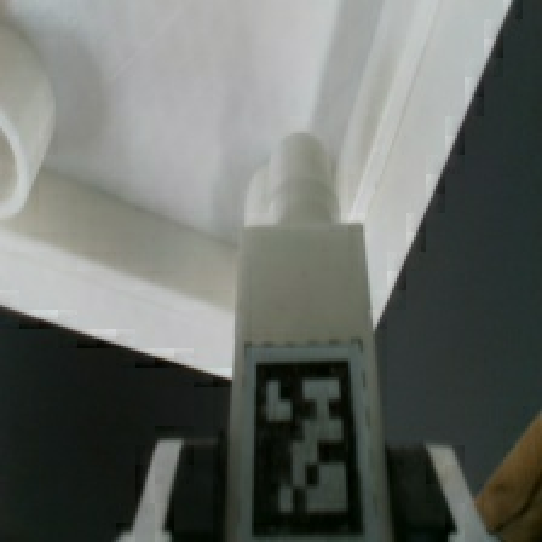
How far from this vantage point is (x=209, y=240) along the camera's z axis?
17.7 centimetres

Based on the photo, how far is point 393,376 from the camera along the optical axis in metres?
0.228

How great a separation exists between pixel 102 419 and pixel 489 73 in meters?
0.232

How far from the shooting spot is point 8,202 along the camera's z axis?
13.7 centimetres

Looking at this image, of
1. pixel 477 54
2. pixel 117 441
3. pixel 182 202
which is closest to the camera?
pixel 477 54

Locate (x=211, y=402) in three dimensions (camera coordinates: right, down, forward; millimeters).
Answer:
(-39, 47, 233)

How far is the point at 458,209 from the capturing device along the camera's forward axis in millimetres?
182

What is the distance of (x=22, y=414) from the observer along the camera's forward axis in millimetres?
235

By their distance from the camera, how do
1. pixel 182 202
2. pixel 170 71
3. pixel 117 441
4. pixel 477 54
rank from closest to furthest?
pixel 477 54 < pixel 170 71 < pixel 182 202 < pixel 117 441

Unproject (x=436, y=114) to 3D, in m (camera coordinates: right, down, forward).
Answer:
(0.055, -0.029, 0.130)

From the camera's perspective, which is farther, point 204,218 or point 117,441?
point 117,441

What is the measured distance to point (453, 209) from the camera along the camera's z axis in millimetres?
182

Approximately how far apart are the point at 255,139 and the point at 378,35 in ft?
0.175

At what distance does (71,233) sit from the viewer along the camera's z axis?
15.4cm

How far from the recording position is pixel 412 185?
0.461 ft

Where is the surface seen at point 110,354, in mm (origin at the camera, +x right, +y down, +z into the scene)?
(-92, 28, 215)

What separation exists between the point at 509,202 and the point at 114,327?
18.2 cm

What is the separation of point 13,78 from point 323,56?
4.34 inches

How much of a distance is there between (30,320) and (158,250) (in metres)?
0.090

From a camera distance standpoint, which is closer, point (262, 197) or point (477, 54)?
point (477, 54)

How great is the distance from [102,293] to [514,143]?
0.589ft

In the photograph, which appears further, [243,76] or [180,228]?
[180,228]

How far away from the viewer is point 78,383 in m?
0.224
